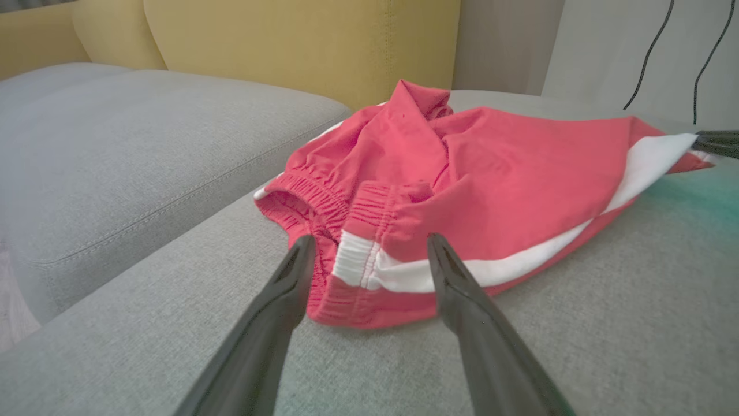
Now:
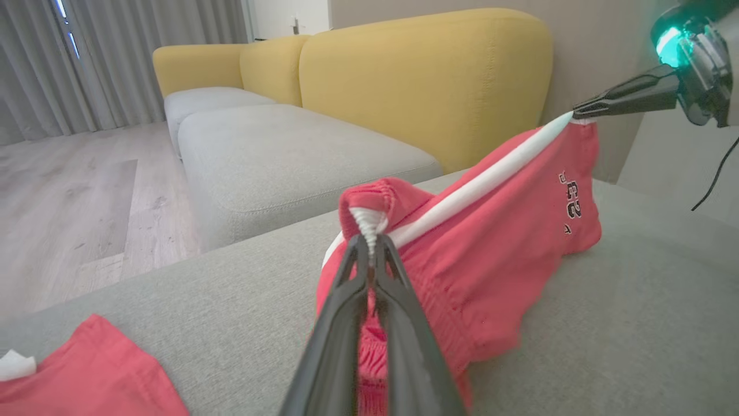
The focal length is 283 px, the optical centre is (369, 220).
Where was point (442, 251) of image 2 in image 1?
moved
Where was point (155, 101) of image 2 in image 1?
out of view
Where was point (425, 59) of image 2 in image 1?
out of view
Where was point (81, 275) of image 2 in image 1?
out of view
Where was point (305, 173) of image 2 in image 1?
[152, 167]
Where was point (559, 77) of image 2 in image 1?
out of view
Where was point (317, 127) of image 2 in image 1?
[178, 92]
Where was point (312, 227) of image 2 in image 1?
[141, 283]
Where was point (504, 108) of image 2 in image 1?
[416, 22]
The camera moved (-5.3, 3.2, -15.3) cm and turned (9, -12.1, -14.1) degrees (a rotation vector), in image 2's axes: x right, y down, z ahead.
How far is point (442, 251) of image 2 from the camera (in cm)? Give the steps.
Match in image 1: it moved, so can't triangulate
Estimated depth ≈ 14.5 cm
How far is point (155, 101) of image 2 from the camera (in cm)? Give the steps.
Match in image 1: out of view, so can't triangulate
Estimated depth ≈ 269.8 cm
